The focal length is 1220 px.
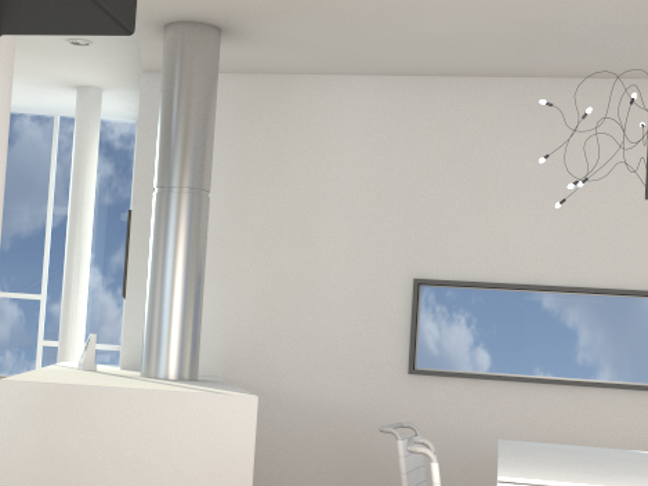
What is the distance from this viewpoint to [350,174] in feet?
17.6

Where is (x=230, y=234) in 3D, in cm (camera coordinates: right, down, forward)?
(-42, -4, 542)

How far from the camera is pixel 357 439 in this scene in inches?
207

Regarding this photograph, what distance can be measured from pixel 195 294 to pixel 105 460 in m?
1.21

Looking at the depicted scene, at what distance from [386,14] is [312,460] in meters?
1.96

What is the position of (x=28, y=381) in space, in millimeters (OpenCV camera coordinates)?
(-848, 399, 3449)

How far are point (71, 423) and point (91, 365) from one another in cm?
148

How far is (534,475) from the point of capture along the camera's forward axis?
9.56 ft

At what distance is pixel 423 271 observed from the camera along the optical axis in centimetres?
529

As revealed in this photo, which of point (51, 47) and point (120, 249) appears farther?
point (120, 249)

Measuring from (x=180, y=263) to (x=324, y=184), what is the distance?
3.41 feet

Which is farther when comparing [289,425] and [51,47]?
[51,47]

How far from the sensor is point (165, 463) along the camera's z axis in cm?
349

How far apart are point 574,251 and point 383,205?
0.81m

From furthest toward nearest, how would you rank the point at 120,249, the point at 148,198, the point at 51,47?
the point at 120,249, the point at 51,47, the point at 148,198

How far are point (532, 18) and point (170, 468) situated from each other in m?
2.07

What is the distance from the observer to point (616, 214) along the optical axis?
520 centimetres

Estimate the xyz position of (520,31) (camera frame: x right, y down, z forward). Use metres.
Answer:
(0.71, -0.77, 4.58)

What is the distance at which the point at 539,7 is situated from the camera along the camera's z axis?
14.0 feet

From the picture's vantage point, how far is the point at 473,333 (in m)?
5.32

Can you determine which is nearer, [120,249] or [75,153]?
[75,153]

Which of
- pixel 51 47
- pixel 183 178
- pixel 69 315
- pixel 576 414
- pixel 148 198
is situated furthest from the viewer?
pixel 69 315

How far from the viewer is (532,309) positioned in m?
5.30
